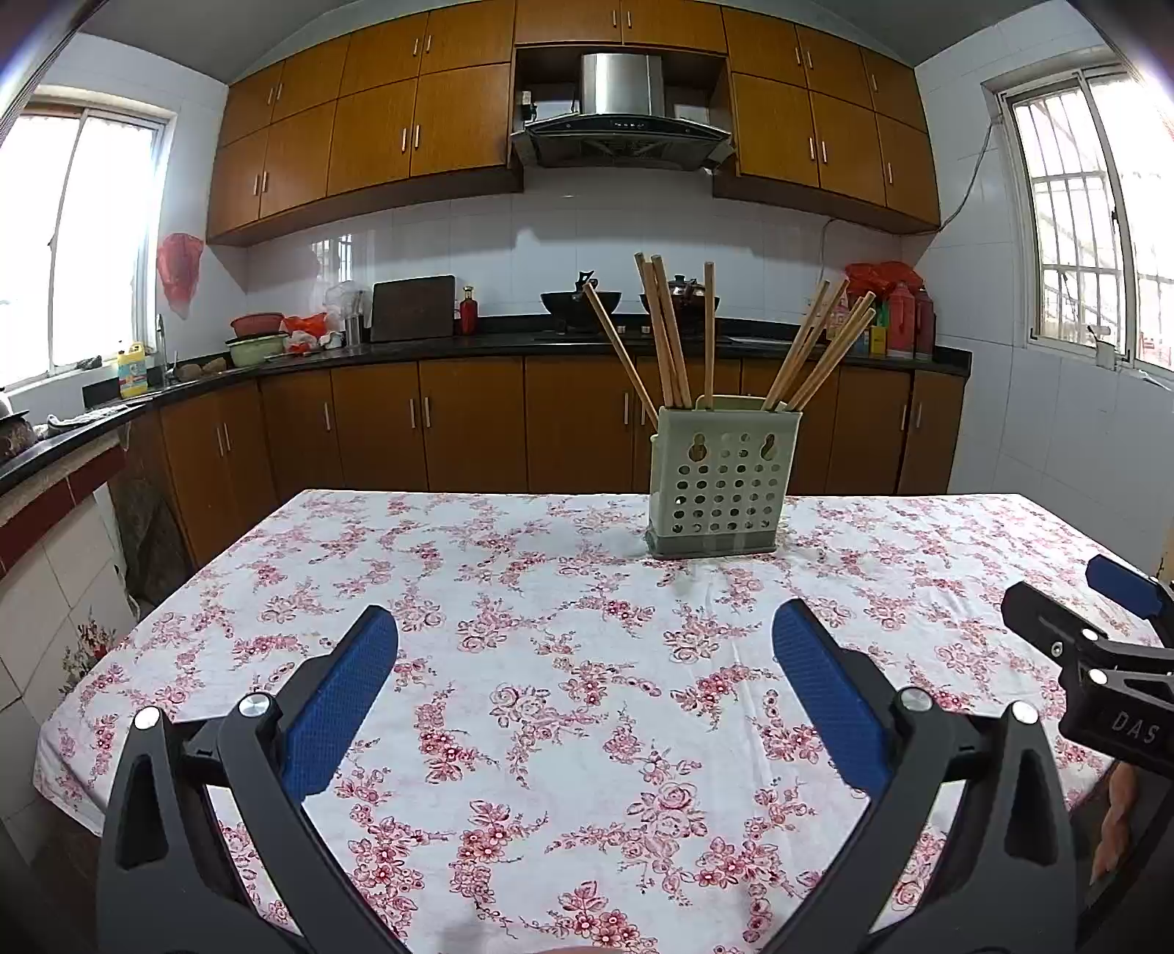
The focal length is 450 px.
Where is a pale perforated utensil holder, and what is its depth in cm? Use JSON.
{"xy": [723, 461], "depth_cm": 37.5}
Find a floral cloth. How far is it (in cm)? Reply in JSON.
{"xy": [588, 753], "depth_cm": 20.6}
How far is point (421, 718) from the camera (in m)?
0.221
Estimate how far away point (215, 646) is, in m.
0.240
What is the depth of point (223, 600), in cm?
29.2
